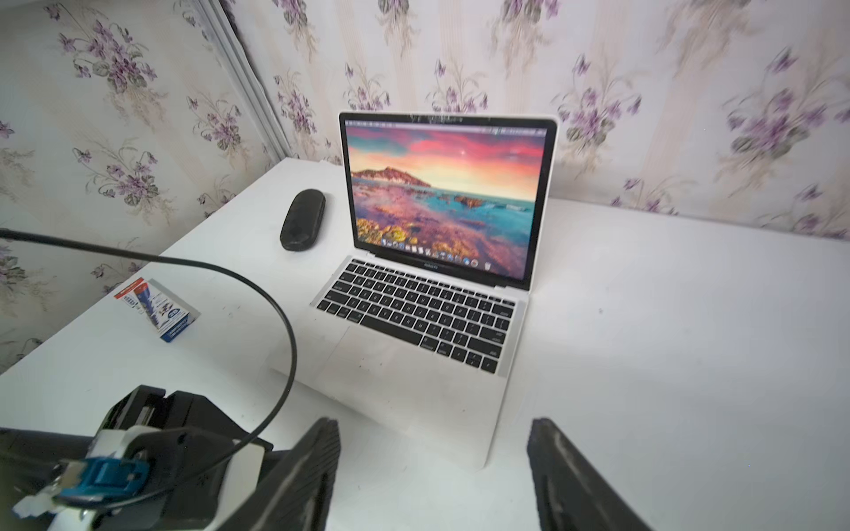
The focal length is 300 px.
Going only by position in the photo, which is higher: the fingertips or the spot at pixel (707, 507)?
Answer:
the fingertips
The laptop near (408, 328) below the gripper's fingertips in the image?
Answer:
no
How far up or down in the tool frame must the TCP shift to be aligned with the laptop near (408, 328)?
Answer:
down 17 centimetres
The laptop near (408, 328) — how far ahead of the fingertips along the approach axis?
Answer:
26 centimetres
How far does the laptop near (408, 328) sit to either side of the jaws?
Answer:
left 3 centimetres
